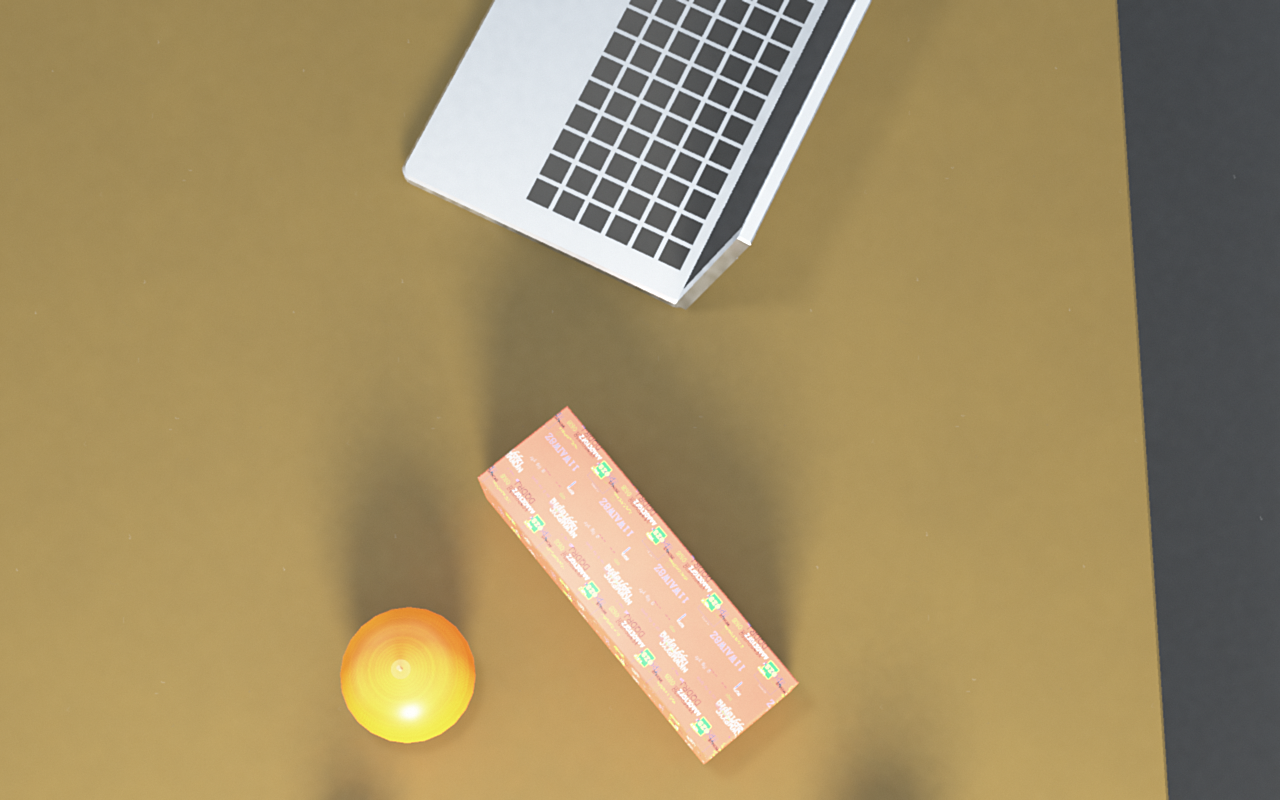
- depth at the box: 44 inches
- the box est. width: 3 inches
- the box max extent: 8 inches
